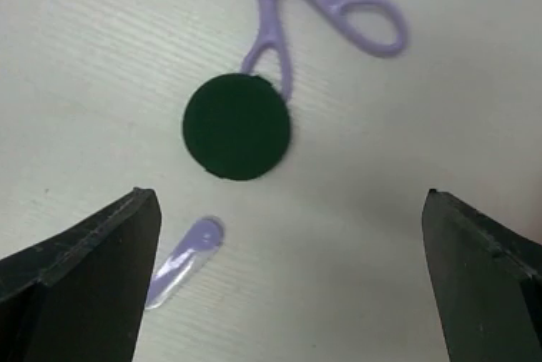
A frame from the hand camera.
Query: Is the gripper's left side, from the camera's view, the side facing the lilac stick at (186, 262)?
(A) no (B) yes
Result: B
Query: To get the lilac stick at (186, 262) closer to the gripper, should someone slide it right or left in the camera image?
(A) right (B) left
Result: A
